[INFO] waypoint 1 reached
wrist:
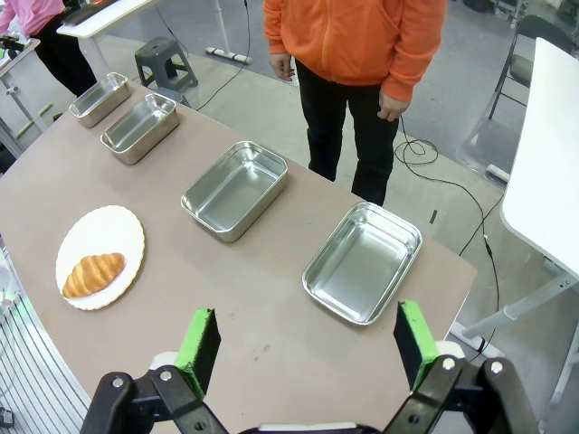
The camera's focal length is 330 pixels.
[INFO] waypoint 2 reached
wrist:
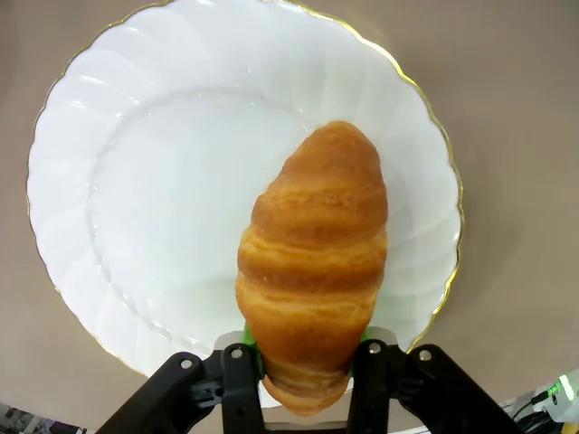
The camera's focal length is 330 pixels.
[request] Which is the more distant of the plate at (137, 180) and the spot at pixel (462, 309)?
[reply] spot at pixel (462, 309)
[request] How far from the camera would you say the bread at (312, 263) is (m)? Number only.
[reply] 0.101
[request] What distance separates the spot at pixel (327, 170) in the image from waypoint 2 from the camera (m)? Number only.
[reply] 0.105
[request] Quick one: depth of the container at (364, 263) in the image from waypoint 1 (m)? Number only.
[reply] 0.522
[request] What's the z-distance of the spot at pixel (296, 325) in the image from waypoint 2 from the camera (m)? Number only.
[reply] 0.102
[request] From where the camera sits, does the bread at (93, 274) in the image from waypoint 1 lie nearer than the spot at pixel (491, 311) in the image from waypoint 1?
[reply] yes
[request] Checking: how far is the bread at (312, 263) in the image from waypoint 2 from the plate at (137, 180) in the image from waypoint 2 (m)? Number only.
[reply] 0.088
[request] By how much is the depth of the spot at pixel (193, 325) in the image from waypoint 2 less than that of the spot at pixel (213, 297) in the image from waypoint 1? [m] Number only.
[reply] 0.347
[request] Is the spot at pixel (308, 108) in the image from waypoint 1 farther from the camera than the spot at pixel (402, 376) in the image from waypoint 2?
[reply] yes
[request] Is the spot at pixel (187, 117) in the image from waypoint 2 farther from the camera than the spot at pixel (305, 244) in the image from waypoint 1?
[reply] no
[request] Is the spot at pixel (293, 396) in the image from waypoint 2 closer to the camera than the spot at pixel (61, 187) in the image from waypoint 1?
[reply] yes
